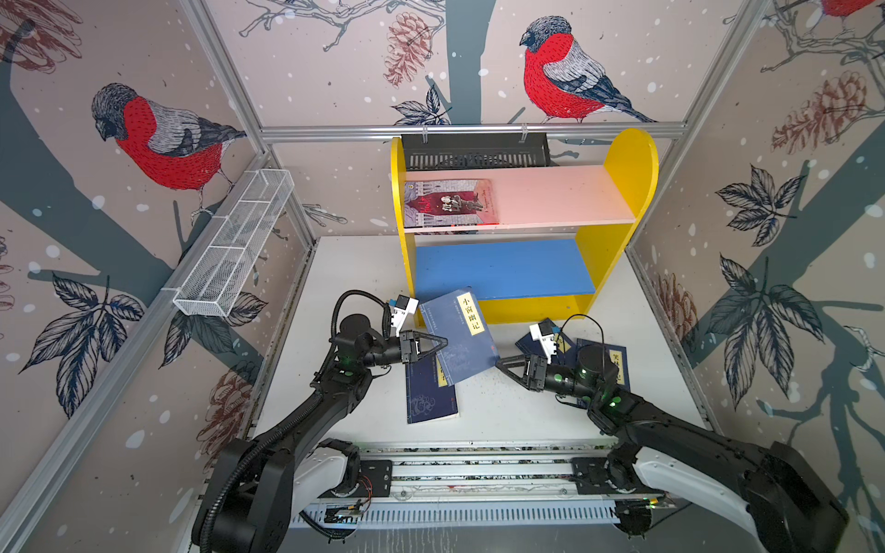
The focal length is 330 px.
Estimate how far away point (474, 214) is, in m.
0.705
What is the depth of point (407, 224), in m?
0.682
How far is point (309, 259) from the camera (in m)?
1.226
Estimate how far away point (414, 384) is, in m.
0.885
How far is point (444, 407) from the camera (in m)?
0.833
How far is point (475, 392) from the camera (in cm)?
87.4
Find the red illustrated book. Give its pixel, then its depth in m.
(427, 203), 0.717 m
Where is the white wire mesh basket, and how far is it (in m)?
(248, 216), 0.854 m
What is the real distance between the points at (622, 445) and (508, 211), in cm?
53.0
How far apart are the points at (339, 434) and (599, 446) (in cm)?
62.7
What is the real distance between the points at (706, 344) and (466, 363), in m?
0.672
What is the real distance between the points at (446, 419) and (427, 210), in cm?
50.1
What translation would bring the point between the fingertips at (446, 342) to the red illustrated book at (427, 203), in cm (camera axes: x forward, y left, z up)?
-1.6, 3.9, 30.1
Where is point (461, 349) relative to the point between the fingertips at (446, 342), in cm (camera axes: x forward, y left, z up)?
-0.2, -3.3, -1.4
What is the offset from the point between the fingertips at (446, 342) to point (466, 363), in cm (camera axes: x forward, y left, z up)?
-1.1, -4.3, -4.3
